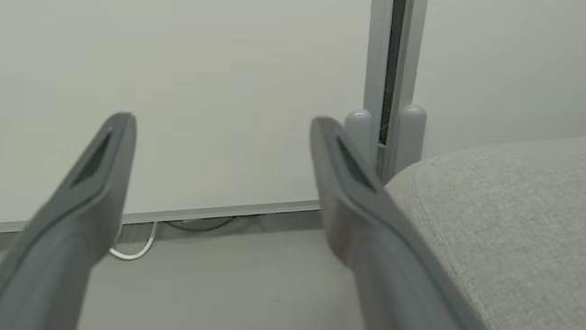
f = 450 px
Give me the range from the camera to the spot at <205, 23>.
556mm
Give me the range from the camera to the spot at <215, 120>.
639mm
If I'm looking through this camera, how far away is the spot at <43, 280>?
64mm
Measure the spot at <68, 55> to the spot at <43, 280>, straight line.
572mm
